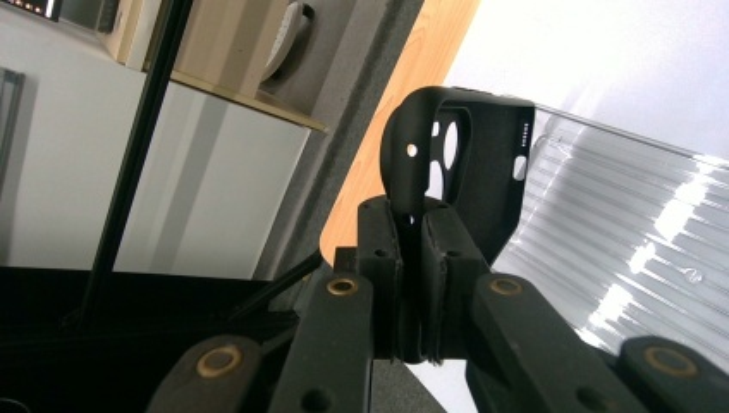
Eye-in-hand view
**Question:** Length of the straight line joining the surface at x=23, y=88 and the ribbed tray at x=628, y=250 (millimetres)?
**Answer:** 1286mm

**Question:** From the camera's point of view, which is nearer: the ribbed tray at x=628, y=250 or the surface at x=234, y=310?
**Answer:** The ribbed tray at x=628, y=250

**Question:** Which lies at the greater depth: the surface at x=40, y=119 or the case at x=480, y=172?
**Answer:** The surface at x=40, y=119

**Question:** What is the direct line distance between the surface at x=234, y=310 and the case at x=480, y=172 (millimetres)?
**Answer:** 1322mm

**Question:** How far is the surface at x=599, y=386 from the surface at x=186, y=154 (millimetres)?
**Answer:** 1362mm

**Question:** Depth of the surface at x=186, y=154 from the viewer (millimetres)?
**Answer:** 1241mm

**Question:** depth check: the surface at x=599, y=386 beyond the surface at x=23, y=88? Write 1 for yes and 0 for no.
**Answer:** 0

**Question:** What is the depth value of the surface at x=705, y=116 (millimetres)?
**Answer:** 219mm

